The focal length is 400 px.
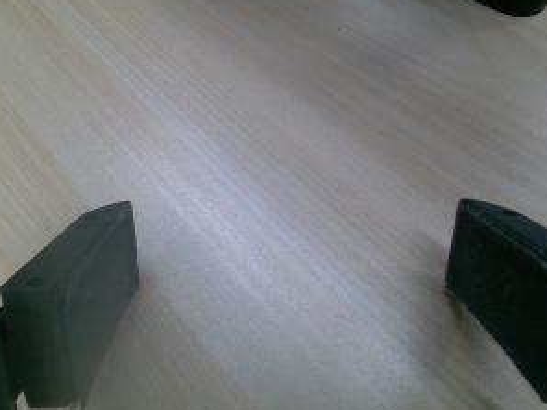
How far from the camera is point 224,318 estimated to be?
0.10m

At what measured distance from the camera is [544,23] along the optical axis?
0.15 metres

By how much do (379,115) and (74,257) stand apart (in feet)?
0.33

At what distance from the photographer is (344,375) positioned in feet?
0.31

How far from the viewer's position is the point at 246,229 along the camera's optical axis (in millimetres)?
110

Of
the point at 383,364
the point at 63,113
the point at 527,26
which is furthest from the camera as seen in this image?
the point at 527,26

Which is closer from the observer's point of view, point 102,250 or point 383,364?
point 102,250

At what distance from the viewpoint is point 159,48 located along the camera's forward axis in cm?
14.2

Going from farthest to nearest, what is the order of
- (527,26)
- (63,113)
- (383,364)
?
(527,26)
(63,113)
(383,364)

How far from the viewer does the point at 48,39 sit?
14.4cm

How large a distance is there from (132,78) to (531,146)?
0.13 m

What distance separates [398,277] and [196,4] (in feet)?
0.41

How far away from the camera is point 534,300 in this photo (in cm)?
6.9

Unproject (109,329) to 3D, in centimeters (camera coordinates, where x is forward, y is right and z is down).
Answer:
(7.6, -3.1, 2.4)

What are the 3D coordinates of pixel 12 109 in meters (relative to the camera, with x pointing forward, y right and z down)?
(0.128, -0.087, -0.031)

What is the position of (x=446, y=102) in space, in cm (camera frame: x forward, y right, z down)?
(13.2, 5.6, -3.3)

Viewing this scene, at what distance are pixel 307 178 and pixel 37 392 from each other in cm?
8.3

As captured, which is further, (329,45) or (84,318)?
(329,45)

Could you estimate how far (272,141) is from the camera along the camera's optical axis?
124 millimetres

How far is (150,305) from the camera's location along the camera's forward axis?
10.0cm

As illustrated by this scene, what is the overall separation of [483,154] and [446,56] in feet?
0.14

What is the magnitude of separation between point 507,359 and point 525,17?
12.8 cm

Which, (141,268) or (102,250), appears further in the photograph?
(141,268)
